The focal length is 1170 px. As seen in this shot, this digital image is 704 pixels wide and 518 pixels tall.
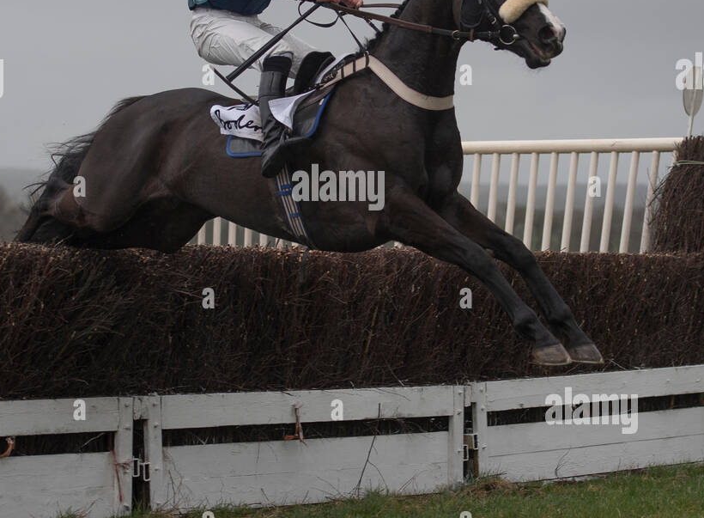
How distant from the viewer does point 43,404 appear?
611cm

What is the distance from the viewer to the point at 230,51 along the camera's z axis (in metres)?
6.70

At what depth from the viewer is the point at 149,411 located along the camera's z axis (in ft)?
21.1

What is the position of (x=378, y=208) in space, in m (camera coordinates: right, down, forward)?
(0.13, -0.25, 5.67)

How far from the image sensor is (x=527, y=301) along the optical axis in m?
8.19

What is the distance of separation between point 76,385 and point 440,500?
2259mm

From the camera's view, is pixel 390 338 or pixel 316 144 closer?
pixel 316 144

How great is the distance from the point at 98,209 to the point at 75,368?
1.05 meters

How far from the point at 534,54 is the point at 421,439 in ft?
9.34

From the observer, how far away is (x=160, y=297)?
6500mm

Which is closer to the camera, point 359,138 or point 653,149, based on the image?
point 359,138

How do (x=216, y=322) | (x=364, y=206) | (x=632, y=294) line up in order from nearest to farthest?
(x=364, y=206) < (x=216, y=322) < (x=632, y=294)

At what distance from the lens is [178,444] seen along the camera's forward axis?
21.9ft

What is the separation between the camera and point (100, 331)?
6247 millimetres

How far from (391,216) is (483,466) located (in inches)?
101

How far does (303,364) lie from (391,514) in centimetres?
109

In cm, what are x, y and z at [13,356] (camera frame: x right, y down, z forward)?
(-176, 51, 607)

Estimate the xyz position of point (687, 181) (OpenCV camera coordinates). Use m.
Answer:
(2.70, -0.62, 9.43)

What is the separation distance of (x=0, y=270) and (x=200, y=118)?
1458mm

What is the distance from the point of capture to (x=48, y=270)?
608cm

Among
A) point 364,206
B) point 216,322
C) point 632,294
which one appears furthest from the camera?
point 632,294

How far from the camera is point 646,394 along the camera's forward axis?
852 cm

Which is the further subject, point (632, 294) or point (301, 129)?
point (632, 294)
